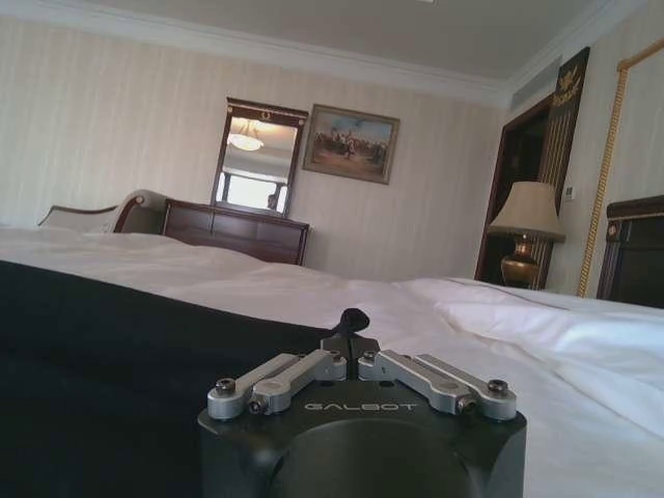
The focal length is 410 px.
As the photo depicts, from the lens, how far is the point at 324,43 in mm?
3544

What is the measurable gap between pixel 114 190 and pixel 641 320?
4.019 m

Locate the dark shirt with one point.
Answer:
(123, 352)

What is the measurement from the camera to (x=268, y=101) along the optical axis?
3.709 metres

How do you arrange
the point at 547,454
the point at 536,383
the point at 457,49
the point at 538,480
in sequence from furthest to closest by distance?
the point at 457,49 > the point at 536,383 > the point at 547,454 > the point at 538,480

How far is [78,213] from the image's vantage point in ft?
11.814

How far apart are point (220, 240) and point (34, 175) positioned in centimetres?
199.6

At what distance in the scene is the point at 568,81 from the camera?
267.1 centimetres

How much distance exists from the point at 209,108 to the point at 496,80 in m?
2.634

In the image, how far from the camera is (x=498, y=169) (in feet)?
11.906

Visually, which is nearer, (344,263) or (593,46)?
(593,46)

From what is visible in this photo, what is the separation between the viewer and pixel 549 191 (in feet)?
7.733

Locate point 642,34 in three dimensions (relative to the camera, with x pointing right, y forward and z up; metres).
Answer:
(1.635, 2.089, 1.132)

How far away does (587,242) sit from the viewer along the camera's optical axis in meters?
2.193

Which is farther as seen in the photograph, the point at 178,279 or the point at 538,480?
the point at 178,279

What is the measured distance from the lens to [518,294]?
0.894 meters

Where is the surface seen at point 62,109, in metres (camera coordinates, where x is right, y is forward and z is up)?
(-2.431, 3.693, 1.320)

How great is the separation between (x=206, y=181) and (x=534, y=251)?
2754 mm
